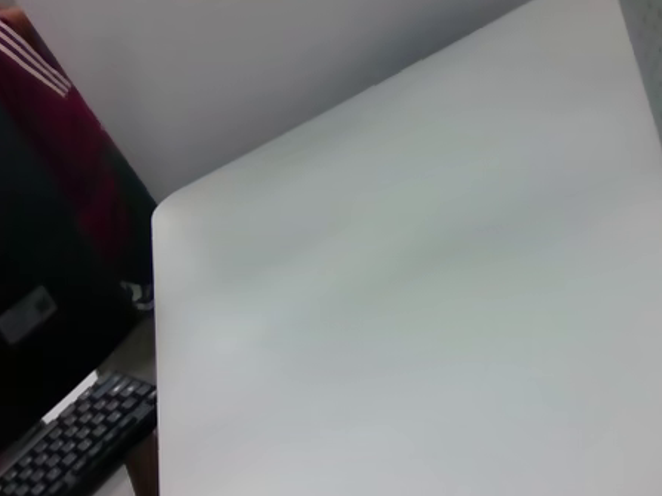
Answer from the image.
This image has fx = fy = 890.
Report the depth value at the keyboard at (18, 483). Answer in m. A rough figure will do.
0.86 meters
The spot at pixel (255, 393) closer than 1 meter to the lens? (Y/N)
Y
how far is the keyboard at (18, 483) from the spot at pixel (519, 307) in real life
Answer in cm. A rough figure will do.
60 centimeters
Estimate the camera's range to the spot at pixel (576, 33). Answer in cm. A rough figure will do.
66 centimeters
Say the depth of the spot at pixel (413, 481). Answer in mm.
400 millimeters
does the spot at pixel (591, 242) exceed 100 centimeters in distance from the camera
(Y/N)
N
